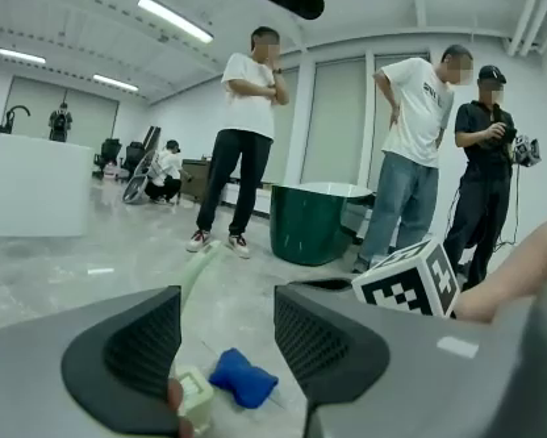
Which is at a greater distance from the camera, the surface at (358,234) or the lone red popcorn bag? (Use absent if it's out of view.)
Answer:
absent
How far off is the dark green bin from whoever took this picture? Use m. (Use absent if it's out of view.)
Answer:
1.27m
